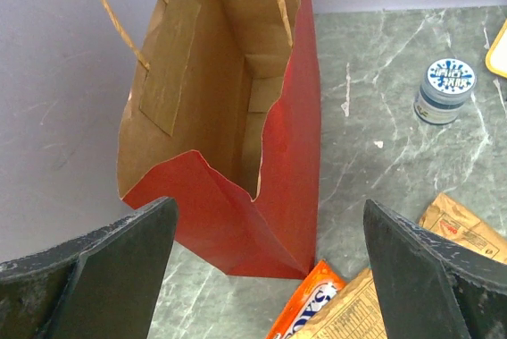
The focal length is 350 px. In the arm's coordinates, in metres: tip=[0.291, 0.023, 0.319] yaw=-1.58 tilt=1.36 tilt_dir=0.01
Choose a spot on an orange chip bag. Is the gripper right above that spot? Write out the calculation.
Orange chip bag: at (322, 283)
Spot straight below the gripper: (311, 297)
Error right in the image ≈ 0.013 m
Error up in the image ≈ 0.015 m
Image right, in the arm's axes = (cos(yaw), sin(yaw)) = (cos(-1.58), sin(-1.58)) = (-0.009, -1.000)
Image up, in the arm's axes = (-sin(yaw), cos(yaw)) = (1.000, -0.009)
Move = error right × image right + error up × image up = 0.013 × (-0.009, -1.000) + 0.015 × (1.000, -0.009) = (0.015, -0.013) m
New position = tip + move = (0.291, 0.023) + (0.015, -0.013) = (0.306, 0.010) m
Length of the move = √(0.015² + (-0.013)²) = 0.01985 m
Lined up (within 0.02 m)? 0.01985 < 0.02, so yes
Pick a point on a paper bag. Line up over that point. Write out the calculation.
Paper bag: at (219, 131)
Spot straight below the gripper: (311, 297)
Error right in the image ≈ -0.100 m
Error up in the image ≈ 0.173 m
Image right, in the arm's axes = (cos(yaw), sin(yaw)) = (cos(-1.58), sin(-1.58)) = (-0.009, -1.000)
Image up, in the arm's axes = (-sin(yaw), cos(yaw)) = (1.000, -0.009)
Move = error right × image right + error up × image up = -0.100 × (-0.009, -1.000) + 0.173 × (1.000, -0.009) = (0.174, 0.098) m
New position = tip + move = (0.291, 0.023) + (0.174, 0.098) = (0.465, 0.121) m
Length of the move = √(0.174² + 0.098²) = 0.200 m
Lined up before moving (within 0.02 m)? 0.200 ≥ 0.02, so no
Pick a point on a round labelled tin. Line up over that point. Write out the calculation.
Round labelled tin: at (449, 80)
Spot straight below the gripper: (311, 297)
Error right in the image ≈ 0.189 m
Error up in the image ≈ 0.256 m
Image right, in the arm's axes = (cos(yaw), sin(yaw)) = (cos(-1.58), sin(-1.58)) = (-0.009, -1.000)
Image up, in the arm's axes = (-sin(yaw), cos(yaw)) = (1.000, -0.009)
Move = error right × image right + error up × image up = 0.189 × (-0.009, -1.000) + 0.256 × (1.000, -0.009) = (0.254, -0.191) m
New position = tip + move = (0.291, 0.023) + (0.254, -0.191) = (0.545, -0.168) m
Length of the move = √(0.254² + (-0.191)²) = 0.318 m
Lined up before moving (within 0.02 m)? 0.318 ≥ 0.02, so no
